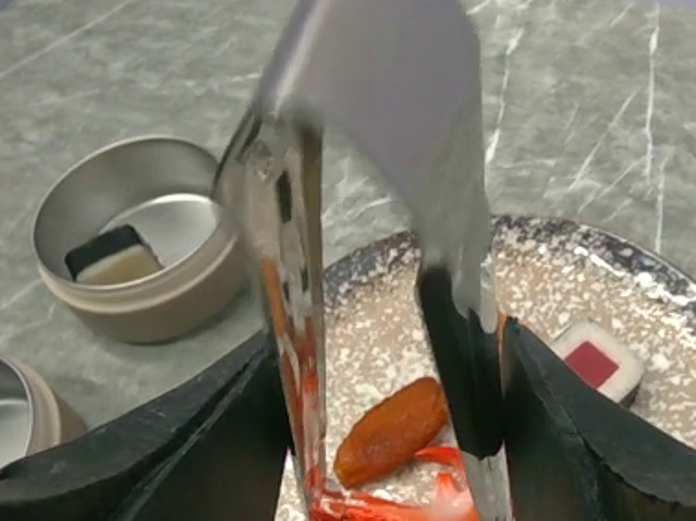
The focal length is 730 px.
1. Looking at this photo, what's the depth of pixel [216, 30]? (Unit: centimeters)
59.1cm
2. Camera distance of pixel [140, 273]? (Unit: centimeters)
39.9cm
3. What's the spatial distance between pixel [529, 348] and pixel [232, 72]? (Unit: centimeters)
47.2cm
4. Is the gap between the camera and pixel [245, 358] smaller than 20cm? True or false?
true
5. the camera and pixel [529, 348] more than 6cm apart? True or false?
true
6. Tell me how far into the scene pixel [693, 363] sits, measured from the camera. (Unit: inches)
13.3in
